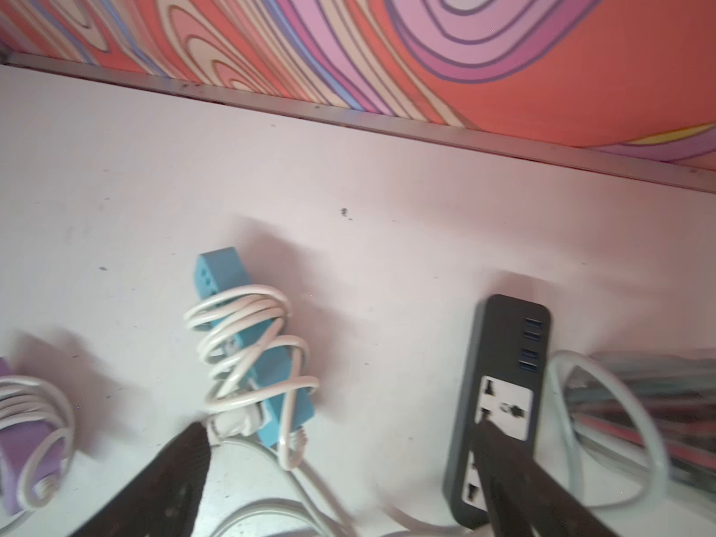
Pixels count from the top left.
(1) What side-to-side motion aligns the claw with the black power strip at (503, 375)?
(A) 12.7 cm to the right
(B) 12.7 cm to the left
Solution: A
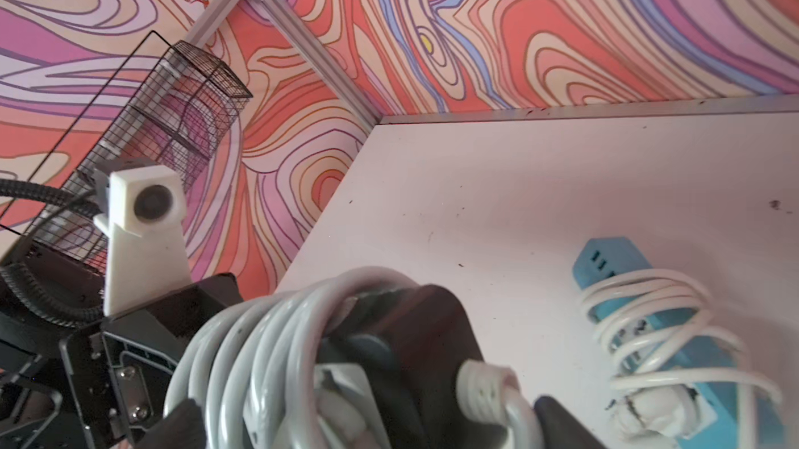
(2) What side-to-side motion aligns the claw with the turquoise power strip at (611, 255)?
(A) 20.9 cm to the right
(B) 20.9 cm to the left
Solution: A
